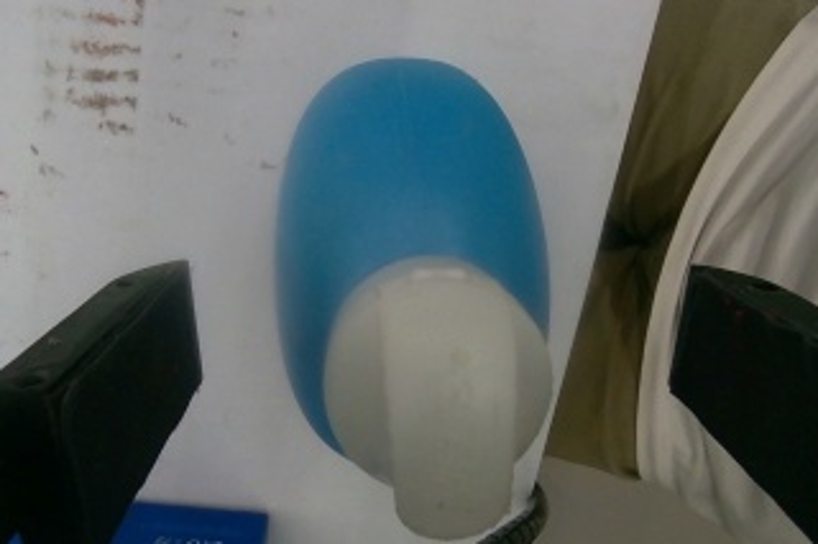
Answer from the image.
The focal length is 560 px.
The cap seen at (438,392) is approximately 33 millimetres in width.
